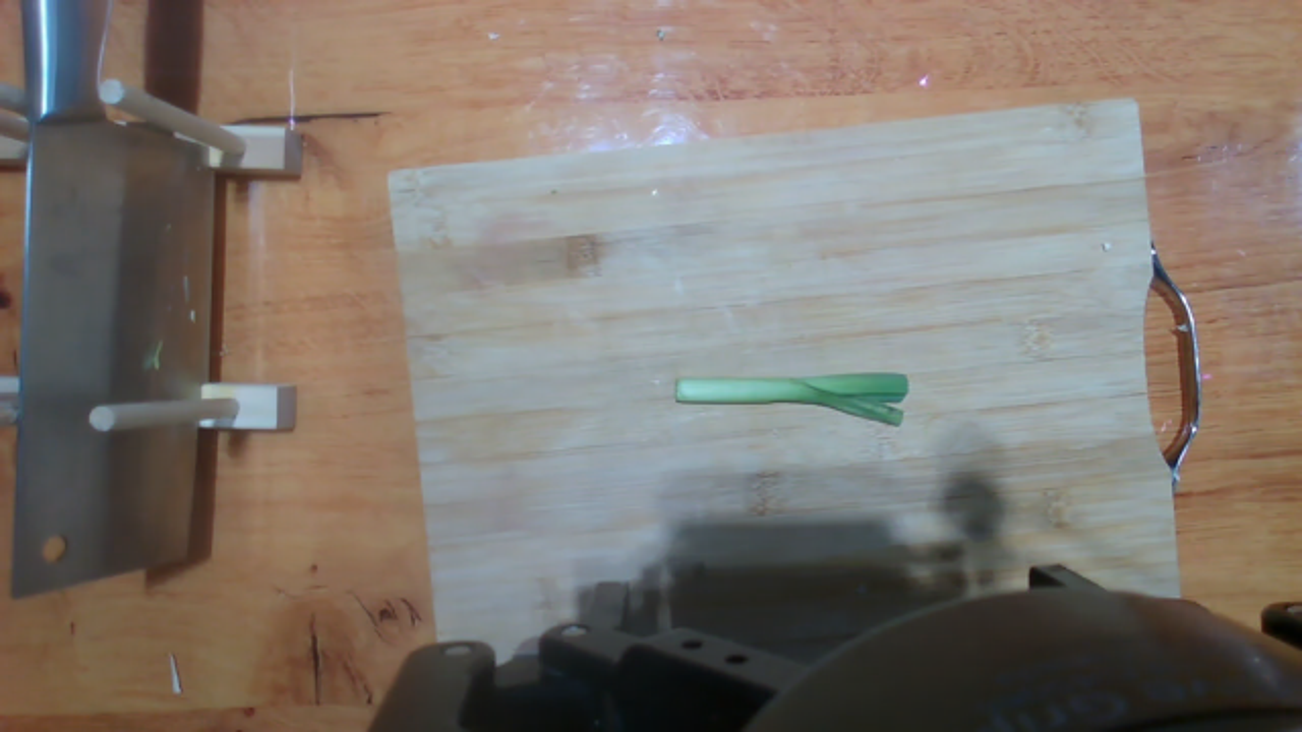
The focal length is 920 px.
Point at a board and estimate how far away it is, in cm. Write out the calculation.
Location: (920, 247)
Endpoints: (417, 430), (1144, 358)
Apparent size = sqrt((1144 - 417)^2 + (430 - 358)^2) = 731 px
True size: about 32.3 cm
Distance = focal length * true size / apparent size = 920 * 32.3 / 731 = 40.7 cm
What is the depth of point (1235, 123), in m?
0.421
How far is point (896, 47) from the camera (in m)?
0.421
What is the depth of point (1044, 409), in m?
0.408
